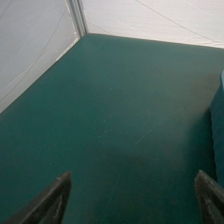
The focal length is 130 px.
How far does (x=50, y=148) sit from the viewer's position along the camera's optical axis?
8.03 inches

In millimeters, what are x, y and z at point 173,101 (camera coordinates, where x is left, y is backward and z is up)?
(-114, -217, 18)

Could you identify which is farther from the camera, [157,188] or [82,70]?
[82,70]

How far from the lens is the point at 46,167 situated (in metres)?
0.187

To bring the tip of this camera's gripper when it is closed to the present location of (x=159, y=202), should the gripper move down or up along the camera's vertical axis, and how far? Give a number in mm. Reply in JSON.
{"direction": "down", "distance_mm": 48}

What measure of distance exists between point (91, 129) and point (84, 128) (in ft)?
0.039

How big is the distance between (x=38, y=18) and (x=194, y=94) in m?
0.387

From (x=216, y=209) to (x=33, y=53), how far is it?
1.332ft

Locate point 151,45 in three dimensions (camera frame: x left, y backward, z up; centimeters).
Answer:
(-11.5, -34.7, 18.2)

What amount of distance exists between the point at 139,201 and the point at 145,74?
223mm

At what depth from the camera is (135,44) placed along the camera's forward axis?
0.360m

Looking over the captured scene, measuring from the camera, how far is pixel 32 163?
0.639ft

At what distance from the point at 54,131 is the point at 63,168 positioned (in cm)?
6.1

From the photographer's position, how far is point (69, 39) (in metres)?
0.424

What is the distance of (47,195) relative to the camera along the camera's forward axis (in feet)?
0.256

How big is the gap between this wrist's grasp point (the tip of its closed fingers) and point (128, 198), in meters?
0.070

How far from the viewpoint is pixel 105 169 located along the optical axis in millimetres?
171

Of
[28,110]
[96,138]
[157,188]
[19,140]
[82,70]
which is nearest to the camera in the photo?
[157,188]

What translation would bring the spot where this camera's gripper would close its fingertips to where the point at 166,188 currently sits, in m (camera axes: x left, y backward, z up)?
(-0.051, -0.050, -0.038)

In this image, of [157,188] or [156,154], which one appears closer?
[157,188]

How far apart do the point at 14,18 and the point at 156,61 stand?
0.309 m

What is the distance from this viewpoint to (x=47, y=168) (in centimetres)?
18.7

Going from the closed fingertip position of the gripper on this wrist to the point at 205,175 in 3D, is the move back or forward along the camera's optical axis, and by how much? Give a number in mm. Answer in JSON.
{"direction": "back", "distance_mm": 18}

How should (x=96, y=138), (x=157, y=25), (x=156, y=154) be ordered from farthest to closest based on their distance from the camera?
(x=157, y=25), (x=96, y=138), (x=156, y=154)

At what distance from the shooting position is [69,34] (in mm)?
420

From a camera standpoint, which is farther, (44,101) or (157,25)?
(157,25)

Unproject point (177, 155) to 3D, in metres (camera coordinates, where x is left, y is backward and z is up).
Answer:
(-0.091, -0.163, -0.057)
